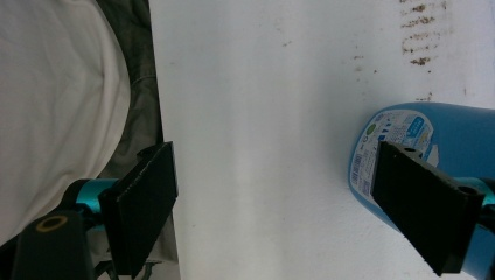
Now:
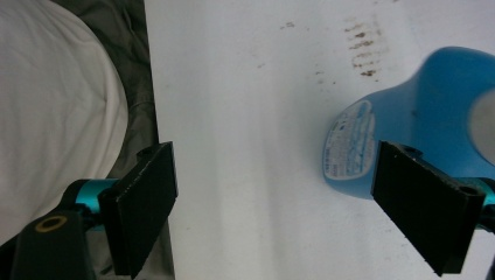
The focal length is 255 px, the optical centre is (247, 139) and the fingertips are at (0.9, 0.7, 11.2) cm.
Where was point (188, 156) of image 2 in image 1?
[195, 149]
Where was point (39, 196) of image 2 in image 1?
[30, 192]
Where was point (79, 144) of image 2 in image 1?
[74, 130]
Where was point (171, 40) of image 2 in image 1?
[177, 4]
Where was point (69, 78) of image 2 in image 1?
[56, 53]
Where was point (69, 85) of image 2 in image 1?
[56, 62]
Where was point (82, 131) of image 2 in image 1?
[76, 115]
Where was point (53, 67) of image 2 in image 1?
[34, 39]
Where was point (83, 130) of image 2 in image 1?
[78, 114]
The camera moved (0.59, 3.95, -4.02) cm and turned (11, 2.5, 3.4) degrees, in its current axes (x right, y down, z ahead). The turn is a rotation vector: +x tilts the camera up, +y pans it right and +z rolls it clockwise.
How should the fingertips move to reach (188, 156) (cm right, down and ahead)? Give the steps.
In image 1: (195, 149)
Lens distortion: small
With the camera's turn undone = (195, 149) rotated by (-11, -2.5, -3.4) degrees = (184, 203)
Parallax in y = 203 − 156 = 47 px
Pixels from centre = 203 − 139 = 64 px
Depth = (focal length × move down − pixels from centre × move ahead) ÷ parallax = (255 × 3.95 − 64 × (-4.02)) ÷ 47 = (1007.25 − (-257.28)) ÷ 47 = 1264.53 ÷ 47 = 26.9 cm
Right of the camera = (x − centre x) × depth ÷ focal length = (188 − 247) × 26.9 ÷ 255 = -6.2 cm
Down from the camera = (y − centre y) × depth ÷ focal length = (156 − 139) × 26.9 ÷ 255 = 1.8 cm
Offset = (right, down, depth) − fingertips = (-6.2, 1.8, 26.9) − (0.9, 0.7, 11.2) = (-7.1, 1.1, 15.7) cm
Between the fingers? no
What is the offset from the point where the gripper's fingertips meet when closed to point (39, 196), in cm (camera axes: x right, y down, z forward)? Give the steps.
In image 1: (30, 192)
Lens distortion: small
With the camera's turn undone = (30, 192) rotated by (-11, -2.5, -3.4) degrees = (-1, 264)
Parallax in y = 264 − 196 = 68 px
Pixels from centre = 264 − 139 = 125 px
Depth = (focal length × move down − pixels from centre × move ahead) ÷ parallax = (255 × 3.95 − 125 × (-4.02)) ÷ 68 = (1007.25 − (-502.5)) ÷ 68 = 1509.75 ÷ 68 = 22.2 cm
Right of the camera ≈ -18.3 cm
Down from the camera ≈ 5.0 cm
Offset = (right, down, depth) − fingertips = (-18.3, 5.0, 22.2) − (0.9, 0.7, 11.2) = (-19.2, 4.3, 11.0) cm
Between the fingers? no
